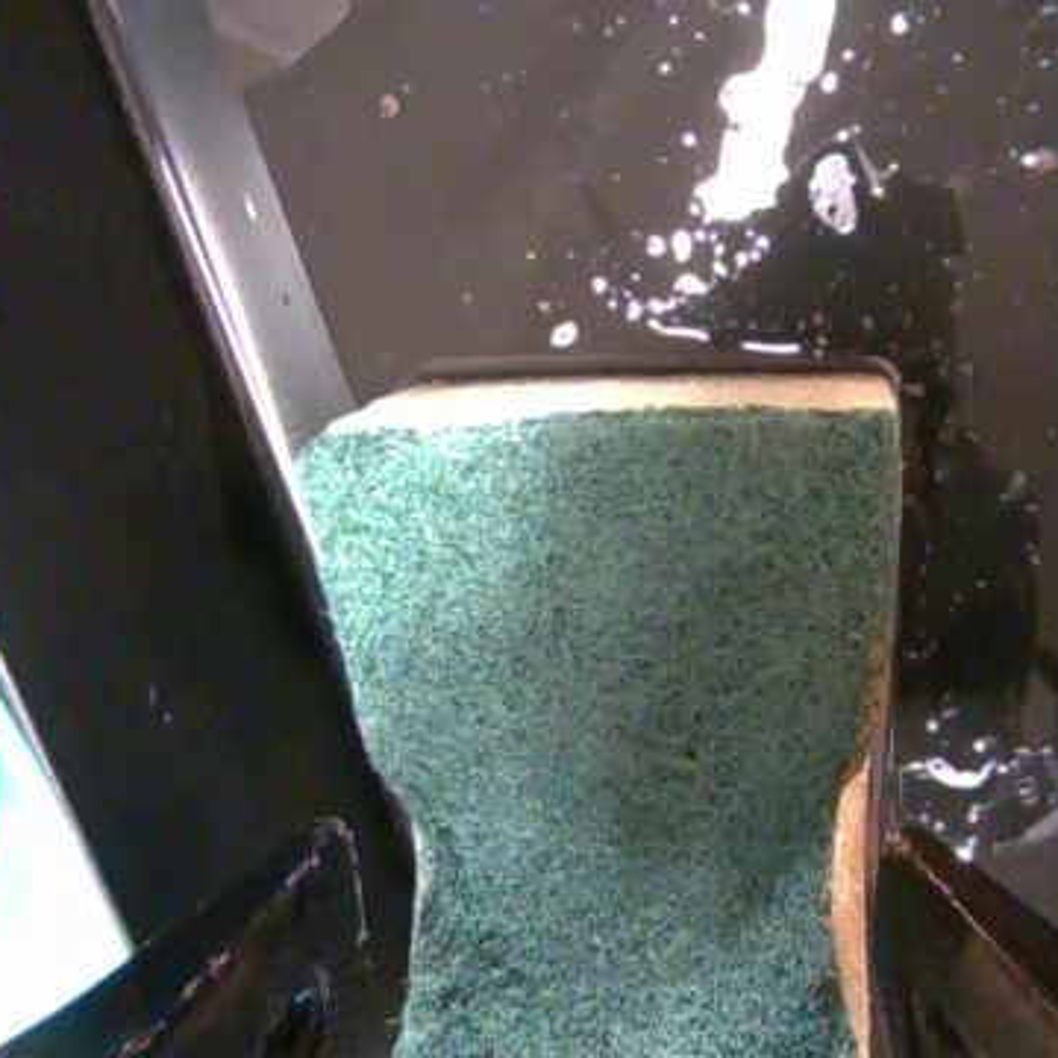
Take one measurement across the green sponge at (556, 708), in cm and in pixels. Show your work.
Actual size ~ 4.8 cm
Opposite edges: (357, 708), (886, 708)
Size in pixels = 886 - 357 = 529 px
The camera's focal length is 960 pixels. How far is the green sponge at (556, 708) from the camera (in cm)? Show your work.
Depth = focal length * actual size / size in pixels = 960 * 4.8 / 529 = 8.7 cm
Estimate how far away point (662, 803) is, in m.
0.088
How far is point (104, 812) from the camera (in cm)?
9.0
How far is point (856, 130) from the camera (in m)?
0.100
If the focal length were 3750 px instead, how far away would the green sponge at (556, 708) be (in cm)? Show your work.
Depth = focal length * actual size / size in pixels = 3750 * 4.8 / 529 = 34.0 cm
